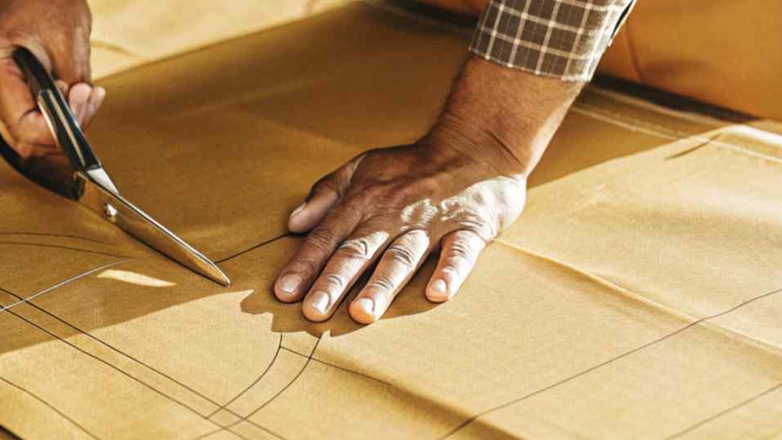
the scissors depth value: 101 cm
